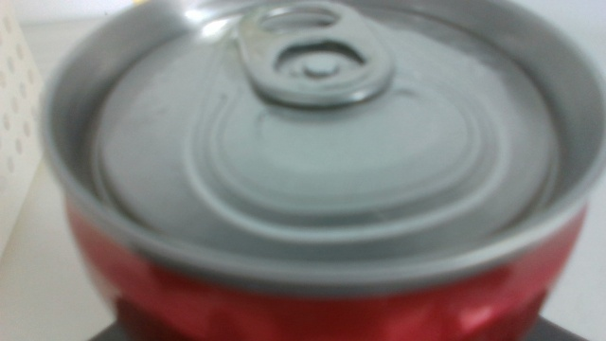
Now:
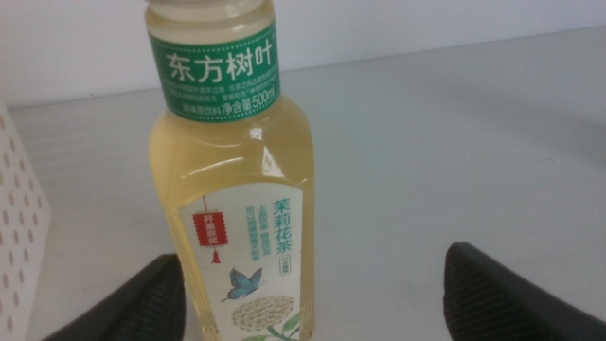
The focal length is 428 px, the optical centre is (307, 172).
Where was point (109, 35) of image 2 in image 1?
out of view
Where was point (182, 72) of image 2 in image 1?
out of view
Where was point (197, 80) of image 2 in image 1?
out of view
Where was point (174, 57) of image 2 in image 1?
out of view
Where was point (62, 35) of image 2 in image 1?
out of view
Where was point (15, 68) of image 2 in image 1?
out of view
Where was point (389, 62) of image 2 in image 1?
out of view
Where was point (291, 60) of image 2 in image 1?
out of view
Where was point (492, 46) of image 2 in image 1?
out of view
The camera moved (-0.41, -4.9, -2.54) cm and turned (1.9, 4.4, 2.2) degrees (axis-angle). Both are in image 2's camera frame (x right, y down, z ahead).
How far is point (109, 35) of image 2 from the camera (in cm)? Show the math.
In image 1: out of view, so can't triangulate
Estimated depth ≈ 41.1 cm
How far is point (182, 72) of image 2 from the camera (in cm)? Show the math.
In image 1: out of view, so can't triangulate
Estimated depth ≈ 12.8 cm
